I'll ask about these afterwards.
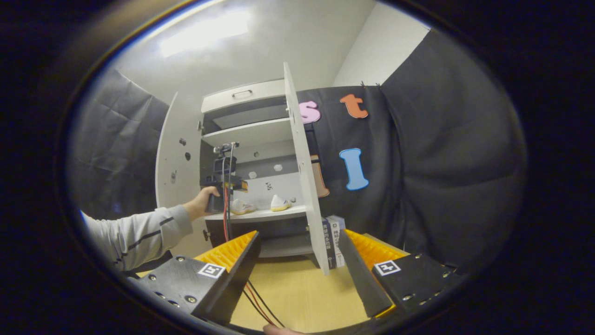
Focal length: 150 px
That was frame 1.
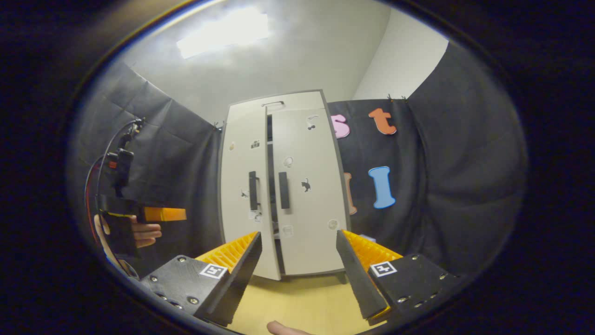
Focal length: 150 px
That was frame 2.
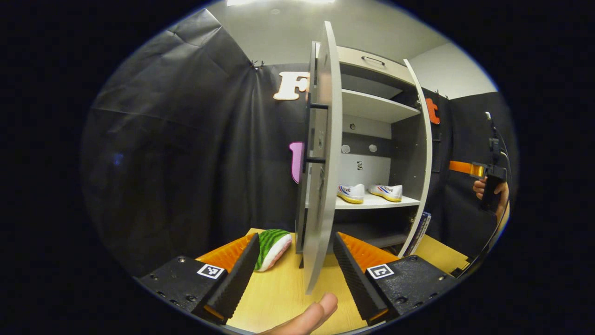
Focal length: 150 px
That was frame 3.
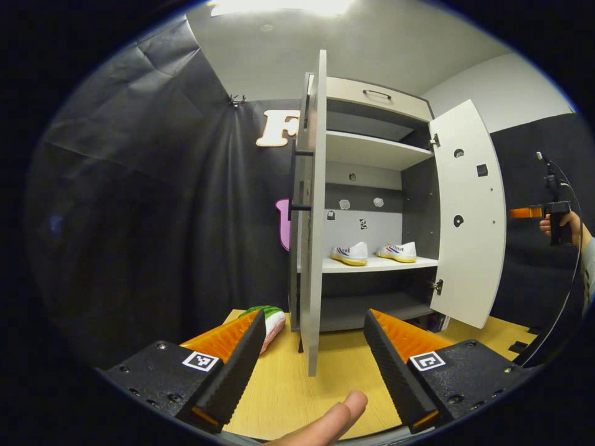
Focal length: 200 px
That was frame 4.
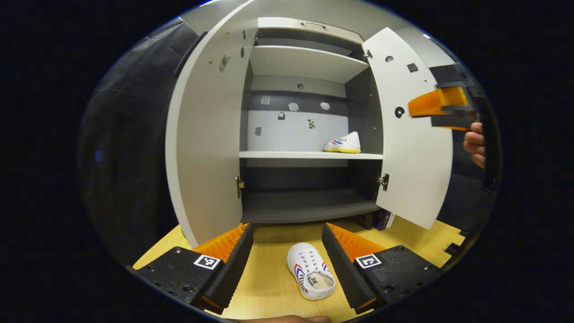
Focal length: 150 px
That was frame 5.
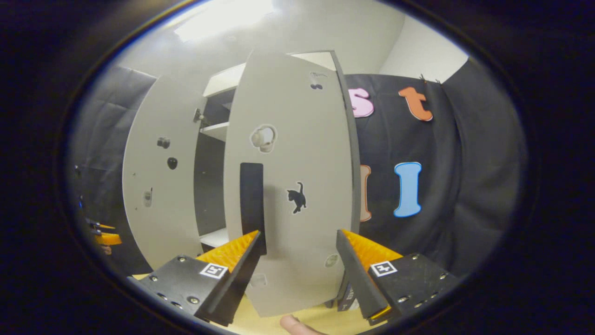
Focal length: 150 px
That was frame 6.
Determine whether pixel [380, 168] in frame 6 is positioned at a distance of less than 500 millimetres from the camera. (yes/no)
no
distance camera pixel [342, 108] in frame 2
1110 millimetres
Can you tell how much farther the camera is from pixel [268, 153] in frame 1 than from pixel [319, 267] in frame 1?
421 millimetres
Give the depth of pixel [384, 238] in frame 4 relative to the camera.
866 millimetres
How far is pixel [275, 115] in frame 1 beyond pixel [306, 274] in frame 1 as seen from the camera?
440 millimetres
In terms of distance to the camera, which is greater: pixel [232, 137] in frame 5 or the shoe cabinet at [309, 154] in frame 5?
the shoe cabinet at [309, 154] in frame 5
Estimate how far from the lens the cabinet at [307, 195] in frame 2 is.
524 millimetres
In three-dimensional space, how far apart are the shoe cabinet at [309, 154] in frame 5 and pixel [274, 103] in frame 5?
420 millimetres
